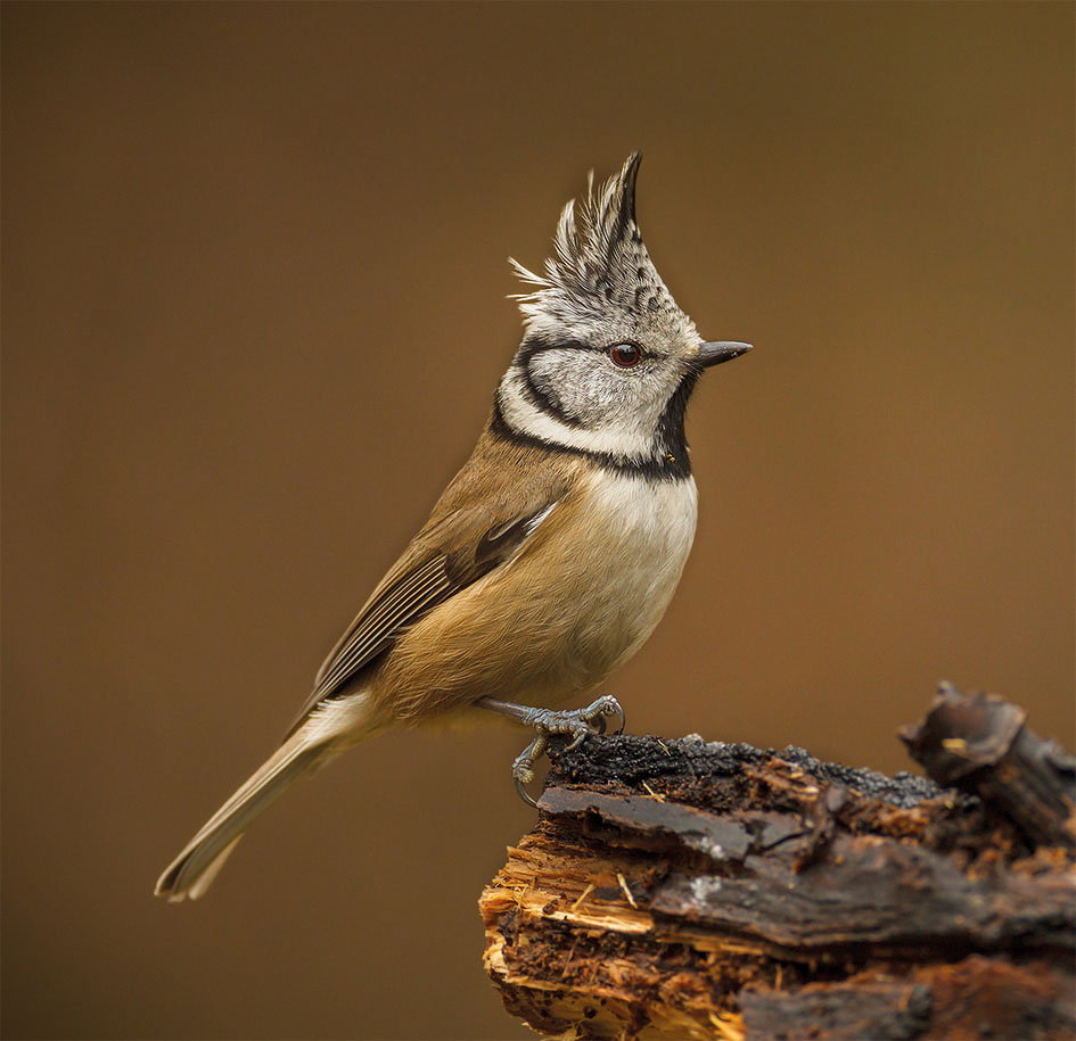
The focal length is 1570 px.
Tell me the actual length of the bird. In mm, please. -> Maybe 119 mm.
